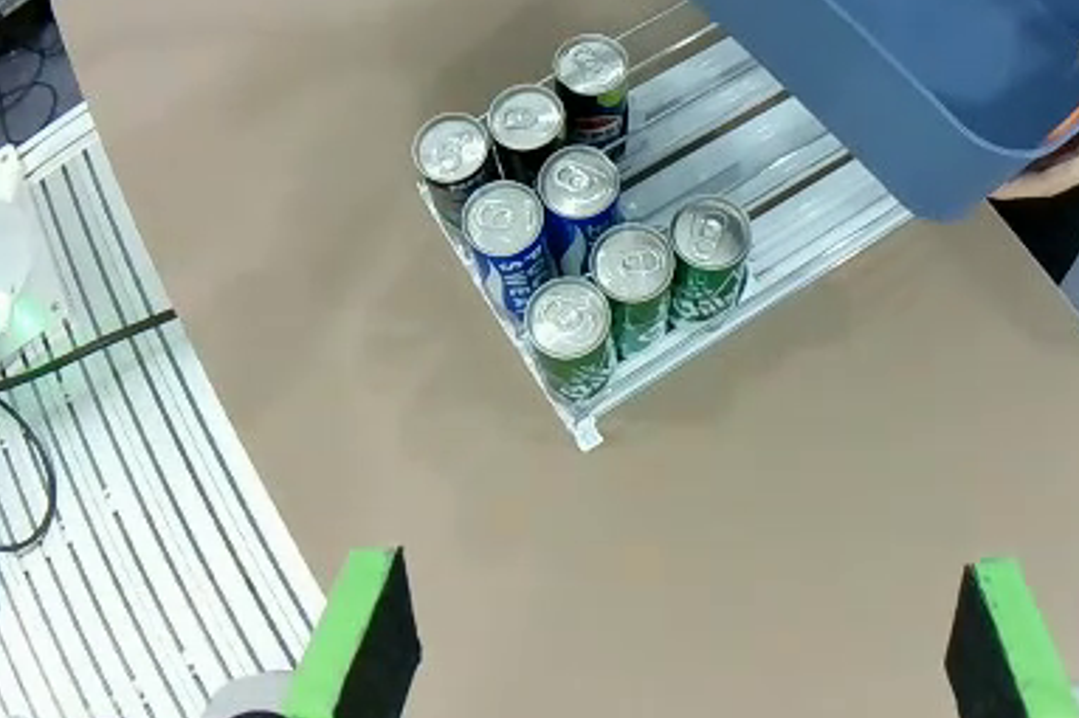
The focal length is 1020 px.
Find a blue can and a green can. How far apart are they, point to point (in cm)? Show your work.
Blue can: at (505, 221), depth ≈ 62.7 cm
Green can: at (567, 313), depth ≈ 60.7 cm
Gap across the image ≈ 7.1 cm
Depth gap = 62.7 − 60.7 = 2.0 cm
Distance = √(gap across the image² + depth gap²) = √(7.1² + 2.0²) = 7.4 cm
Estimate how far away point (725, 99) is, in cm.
81.7
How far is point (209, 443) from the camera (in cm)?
85.1
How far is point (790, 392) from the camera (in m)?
0.735
